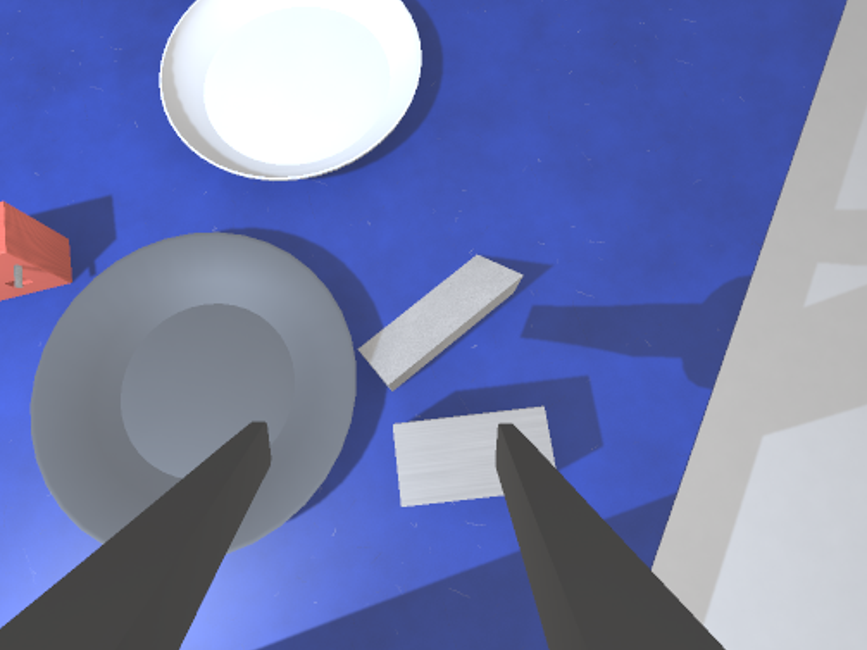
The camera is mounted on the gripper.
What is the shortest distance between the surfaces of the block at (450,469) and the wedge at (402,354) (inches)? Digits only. 1
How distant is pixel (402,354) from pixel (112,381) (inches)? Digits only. 8
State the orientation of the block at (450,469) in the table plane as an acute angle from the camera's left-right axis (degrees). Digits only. 7
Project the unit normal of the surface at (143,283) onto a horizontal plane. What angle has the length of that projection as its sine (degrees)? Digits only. 29
